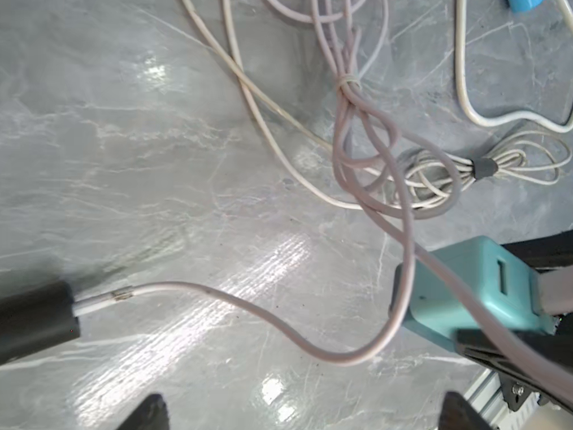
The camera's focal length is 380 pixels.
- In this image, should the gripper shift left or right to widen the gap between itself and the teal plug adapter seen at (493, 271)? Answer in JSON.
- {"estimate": "left"}
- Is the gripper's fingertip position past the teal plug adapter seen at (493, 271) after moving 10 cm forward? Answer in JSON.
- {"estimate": true}
